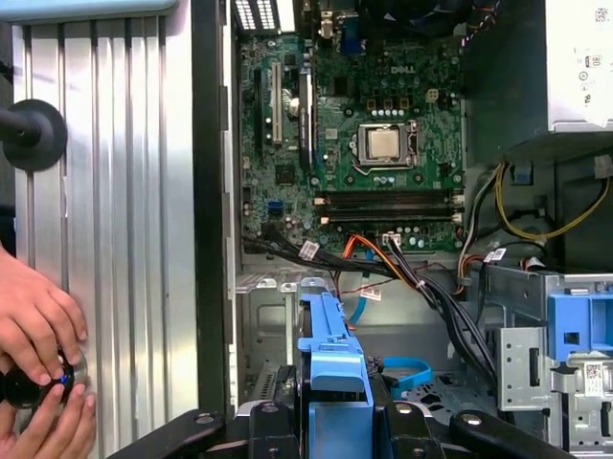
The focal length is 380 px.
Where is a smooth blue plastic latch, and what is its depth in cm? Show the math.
Pixel: (579, 324)
Opposite edges: (580, 295), (580, 352)
Size in pixels = 352 - 295 = 57 px
Physical size: about 4.0 cm
Depth = focal length * physical size / size in pixels = 380 * 4.0 / 57 = 26.7 cm
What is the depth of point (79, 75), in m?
0.44
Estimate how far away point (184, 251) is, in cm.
44.0
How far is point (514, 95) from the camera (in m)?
0.32
